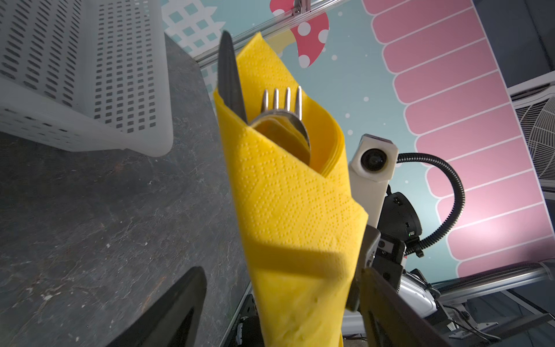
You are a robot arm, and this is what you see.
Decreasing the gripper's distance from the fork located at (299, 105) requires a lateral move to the right.
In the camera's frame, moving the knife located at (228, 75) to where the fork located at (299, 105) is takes 3.0 cm right, 0.6 cm down and 1.9 cm forward.
